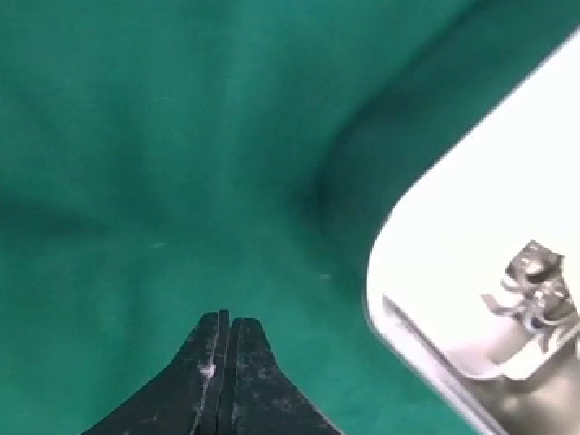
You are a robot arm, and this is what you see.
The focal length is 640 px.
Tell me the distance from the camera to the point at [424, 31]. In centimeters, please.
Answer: about 17.0cm
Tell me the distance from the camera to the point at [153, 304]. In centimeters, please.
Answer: about 17.3cm
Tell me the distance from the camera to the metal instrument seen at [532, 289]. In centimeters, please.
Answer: about 23.7cm
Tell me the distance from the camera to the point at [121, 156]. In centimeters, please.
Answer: about 15.1cm
